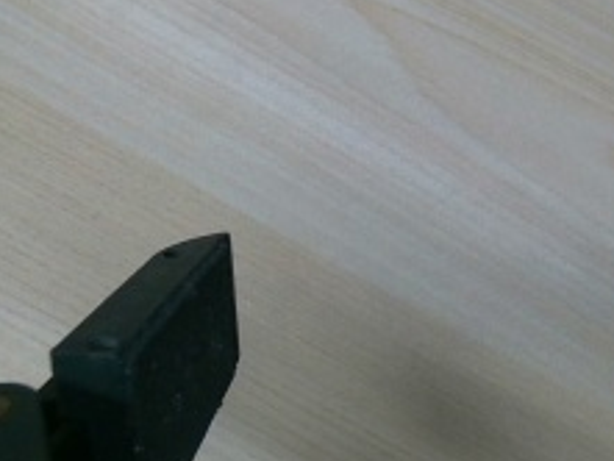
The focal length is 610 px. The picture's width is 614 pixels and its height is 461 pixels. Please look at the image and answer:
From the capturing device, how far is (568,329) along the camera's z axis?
0.482 feet

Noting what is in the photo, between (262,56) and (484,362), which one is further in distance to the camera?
(262,56)

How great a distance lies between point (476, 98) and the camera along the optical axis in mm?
163

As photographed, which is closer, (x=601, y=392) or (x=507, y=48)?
(x=601, y=392)

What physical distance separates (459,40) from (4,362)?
5.55 inches

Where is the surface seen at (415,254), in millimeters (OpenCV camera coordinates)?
(28, 6, 153)

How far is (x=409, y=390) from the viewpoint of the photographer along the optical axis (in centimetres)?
14.4

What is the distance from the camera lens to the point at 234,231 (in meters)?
0.155

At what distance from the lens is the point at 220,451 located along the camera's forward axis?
14.2 cm

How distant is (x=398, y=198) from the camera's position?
0.156 meters

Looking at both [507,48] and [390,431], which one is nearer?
[390,431]

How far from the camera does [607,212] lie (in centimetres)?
15.4

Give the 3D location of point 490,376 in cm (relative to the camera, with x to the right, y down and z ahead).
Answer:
(4.6, 3.6, 14.5)

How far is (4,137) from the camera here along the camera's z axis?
0.163 metres

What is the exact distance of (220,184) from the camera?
15.8 cm

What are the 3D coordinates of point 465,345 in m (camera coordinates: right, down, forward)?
(0.040, 0.029, 0.147)

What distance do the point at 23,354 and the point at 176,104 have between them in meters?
0.070

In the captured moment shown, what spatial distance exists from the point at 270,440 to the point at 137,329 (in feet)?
0.266

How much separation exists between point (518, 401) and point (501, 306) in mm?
24

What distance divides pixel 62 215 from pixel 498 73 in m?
0.120

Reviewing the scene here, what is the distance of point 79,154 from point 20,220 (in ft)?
0.069
